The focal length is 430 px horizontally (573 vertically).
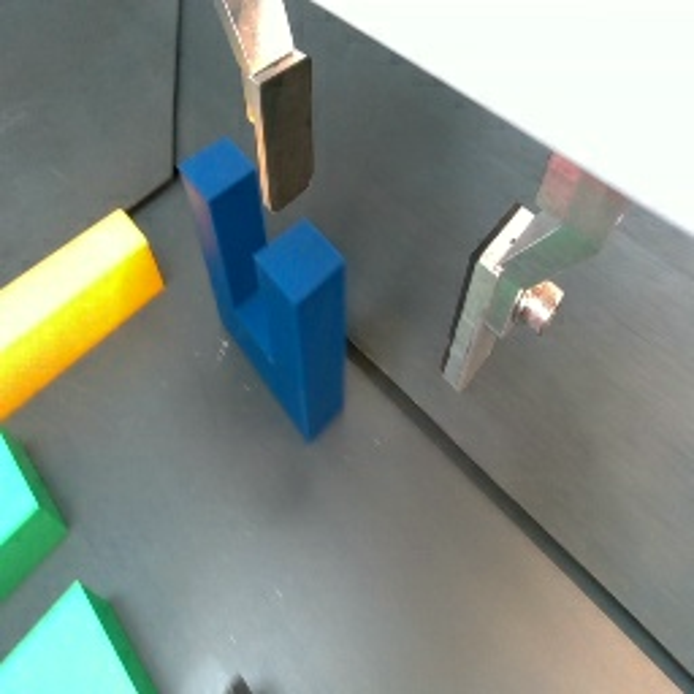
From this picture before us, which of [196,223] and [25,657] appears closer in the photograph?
[25,657]

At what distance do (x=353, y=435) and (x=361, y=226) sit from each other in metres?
0.103

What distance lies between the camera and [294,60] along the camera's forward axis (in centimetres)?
12.7

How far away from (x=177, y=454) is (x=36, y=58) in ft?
0.822

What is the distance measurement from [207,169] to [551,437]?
0.213 m

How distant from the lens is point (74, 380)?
28.4cm

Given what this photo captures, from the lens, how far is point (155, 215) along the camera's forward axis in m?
0.357

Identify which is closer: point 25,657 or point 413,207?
point 25,657

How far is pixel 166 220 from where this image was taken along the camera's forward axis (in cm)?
35.5

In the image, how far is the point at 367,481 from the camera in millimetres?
253

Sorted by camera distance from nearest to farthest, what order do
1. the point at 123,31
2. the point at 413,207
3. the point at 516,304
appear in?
1. the point at 516,304
2. the point at 413,207
3. the point at 123,31

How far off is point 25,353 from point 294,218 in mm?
186

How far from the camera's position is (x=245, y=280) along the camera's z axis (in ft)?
0.851

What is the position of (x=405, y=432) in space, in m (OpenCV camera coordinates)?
(0.042, 0.039, 0.267)

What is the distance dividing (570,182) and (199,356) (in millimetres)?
253

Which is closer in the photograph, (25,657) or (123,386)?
(25,657)

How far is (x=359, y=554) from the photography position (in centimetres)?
23.4

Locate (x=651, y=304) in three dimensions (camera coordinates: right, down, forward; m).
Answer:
(0.154, -0.017, 0.207)

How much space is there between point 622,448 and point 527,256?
0.158m

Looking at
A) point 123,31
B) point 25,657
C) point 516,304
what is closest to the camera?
point 516,304

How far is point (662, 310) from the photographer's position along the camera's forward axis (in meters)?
0.205

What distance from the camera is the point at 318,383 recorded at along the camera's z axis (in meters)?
0.233

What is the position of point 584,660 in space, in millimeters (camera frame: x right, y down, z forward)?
(123, 116, 210)
